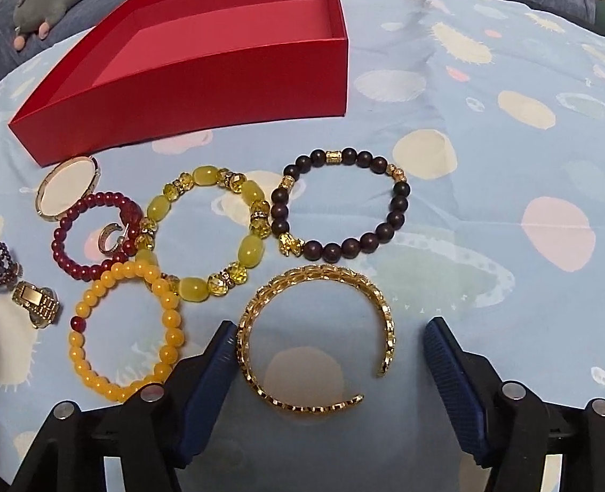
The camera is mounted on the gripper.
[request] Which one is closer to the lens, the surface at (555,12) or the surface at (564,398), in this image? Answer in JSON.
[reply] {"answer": "surface at (564,398)"}
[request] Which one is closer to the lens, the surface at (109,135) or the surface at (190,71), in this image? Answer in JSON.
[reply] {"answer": "surface at (190,71)"}
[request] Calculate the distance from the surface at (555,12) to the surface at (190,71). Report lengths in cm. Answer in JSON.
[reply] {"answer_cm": 113.8}
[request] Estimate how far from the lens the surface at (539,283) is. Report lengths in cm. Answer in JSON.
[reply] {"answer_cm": 11.7}
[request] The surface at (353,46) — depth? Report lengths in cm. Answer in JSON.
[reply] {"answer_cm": 22.7}
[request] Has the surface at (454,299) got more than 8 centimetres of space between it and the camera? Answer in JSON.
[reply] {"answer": true}
